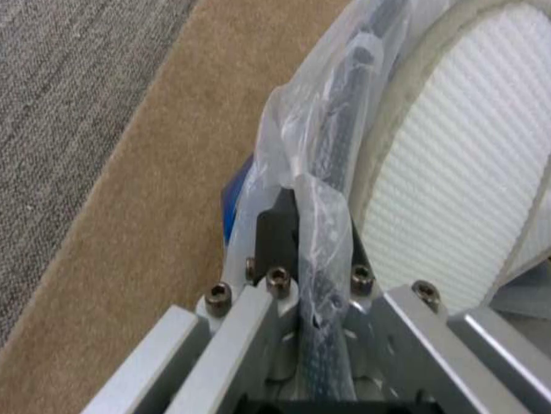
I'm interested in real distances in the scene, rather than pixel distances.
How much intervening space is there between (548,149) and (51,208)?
46.5 cm

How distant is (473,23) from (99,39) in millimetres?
463

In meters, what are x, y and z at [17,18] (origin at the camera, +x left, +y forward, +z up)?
(0.357, 0.403, 0.195)

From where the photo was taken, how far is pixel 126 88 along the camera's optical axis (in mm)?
418

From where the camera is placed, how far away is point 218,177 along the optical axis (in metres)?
0.425

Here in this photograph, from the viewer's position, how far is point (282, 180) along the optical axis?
0.436 ft

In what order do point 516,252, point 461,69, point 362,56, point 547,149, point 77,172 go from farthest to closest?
point 77,172
point 516,252
point 547,149
point 461,69
point 362,56

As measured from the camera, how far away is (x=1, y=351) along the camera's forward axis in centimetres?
29.9

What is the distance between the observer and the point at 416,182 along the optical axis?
0.518 ft

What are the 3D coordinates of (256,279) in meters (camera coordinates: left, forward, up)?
(0.007, 0.101, -0.018)

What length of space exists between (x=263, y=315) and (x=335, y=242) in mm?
32

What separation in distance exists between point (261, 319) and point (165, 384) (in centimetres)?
2.5

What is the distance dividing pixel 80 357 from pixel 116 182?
0.521 feet

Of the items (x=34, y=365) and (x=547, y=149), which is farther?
(x=34, y=365)

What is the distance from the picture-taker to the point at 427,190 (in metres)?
0.162

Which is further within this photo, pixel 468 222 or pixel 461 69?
pixel 468 222

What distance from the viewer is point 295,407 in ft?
0.206

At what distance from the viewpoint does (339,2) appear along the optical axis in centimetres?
61.7

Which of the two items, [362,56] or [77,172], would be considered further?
[77,172]

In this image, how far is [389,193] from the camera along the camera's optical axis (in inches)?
6.11

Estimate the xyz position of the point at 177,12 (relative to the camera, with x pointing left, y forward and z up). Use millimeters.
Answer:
(157, 474, 234)

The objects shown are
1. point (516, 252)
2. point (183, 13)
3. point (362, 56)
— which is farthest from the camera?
point (183, 13)

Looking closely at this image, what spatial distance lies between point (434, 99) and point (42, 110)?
448 mm
